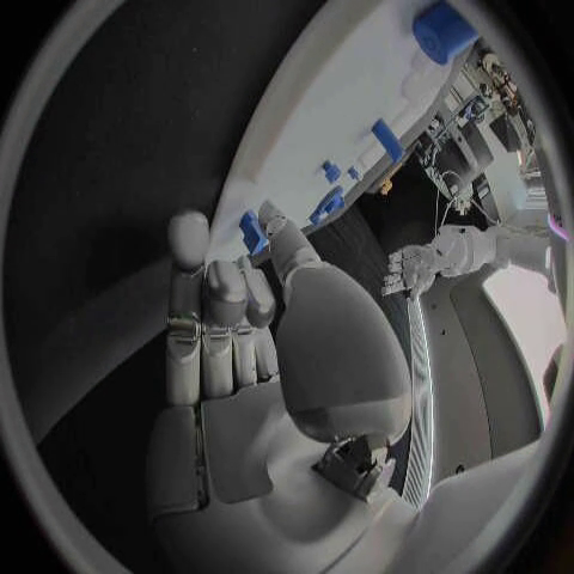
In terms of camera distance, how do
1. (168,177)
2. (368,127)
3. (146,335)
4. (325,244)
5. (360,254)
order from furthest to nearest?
(360,254) → (325,244) → (146,335) → (368,127) → (168,177)

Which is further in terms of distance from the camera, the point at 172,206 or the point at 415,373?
the point at 415,373

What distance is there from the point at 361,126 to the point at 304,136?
0.073m

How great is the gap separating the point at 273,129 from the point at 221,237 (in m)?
0.088

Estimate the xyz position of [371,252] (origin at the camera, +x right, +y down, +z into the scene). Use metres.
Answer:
(1.113, -0.341, 1.823)

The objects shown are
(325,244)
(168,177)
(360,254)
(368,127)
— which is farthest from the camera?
(360,254)

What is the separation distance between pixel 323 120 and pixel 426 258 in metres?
0.439

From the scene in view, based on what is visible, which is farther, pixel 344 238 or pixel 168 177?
pixel 344 238

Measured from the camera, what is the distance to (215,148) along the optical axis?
0.068 meters

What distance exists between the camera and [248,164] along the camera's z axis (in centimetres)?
8.0

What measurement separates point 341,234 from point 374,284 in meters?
0.525

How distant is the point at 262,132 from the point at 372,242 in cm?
245.7

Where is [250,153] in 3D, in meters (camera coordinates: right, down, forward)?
(-0.017, -0.058, 0.075)

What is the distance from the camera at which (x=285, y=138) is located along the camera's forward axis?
0.231 ft

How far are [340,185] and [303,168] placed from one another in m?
0.193

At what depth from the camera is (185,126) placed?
4.7 cm

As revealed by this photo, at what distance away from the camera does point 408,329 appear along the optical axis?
1.656m

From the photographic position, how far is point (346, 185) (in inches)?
12.12

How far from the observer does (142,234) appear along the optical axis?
0.232 ft

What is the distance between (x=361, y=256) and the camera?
1.541 metres

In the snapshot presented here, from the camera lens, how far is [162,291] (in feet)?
0.422

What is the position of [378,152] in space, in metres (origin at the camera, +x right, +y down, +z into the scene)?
(0.174, -0.196, 0.223)
